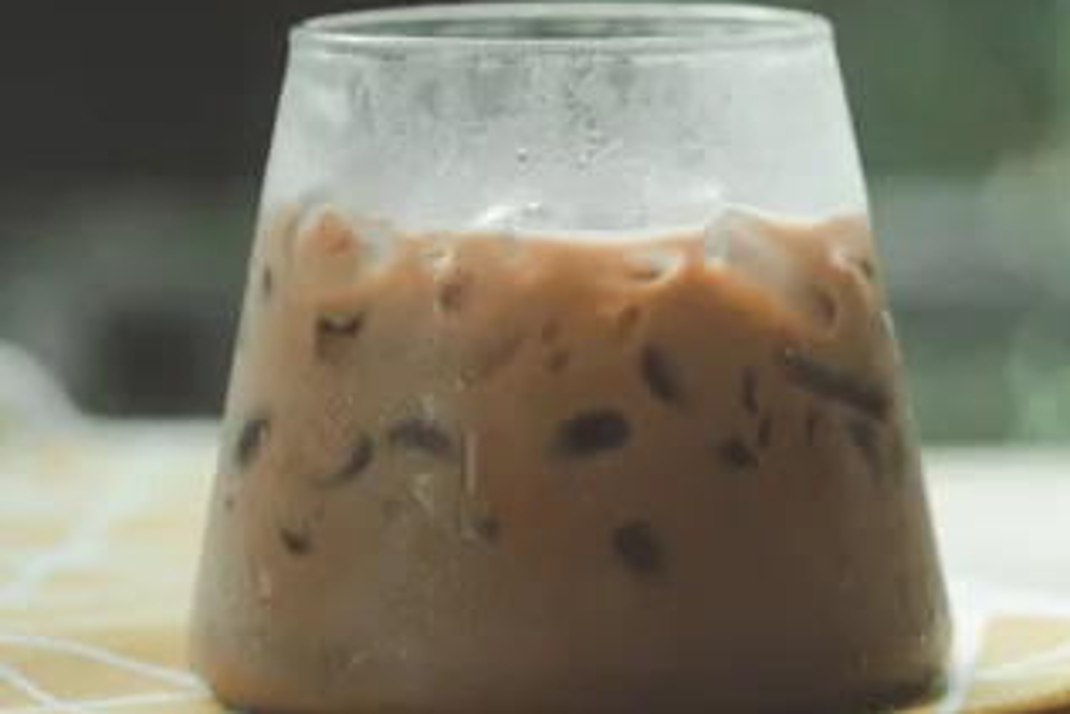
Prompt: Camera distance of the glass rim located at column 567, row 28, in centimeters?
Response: 64.1

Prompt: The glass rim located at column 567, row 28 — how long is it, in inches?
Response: 2.8

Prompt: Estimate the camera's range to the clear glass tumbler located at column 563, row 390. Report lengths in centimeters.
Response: 58.6

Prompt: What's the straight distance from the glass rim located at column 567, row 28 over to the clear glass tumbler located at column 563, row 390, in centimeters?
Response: 7.2

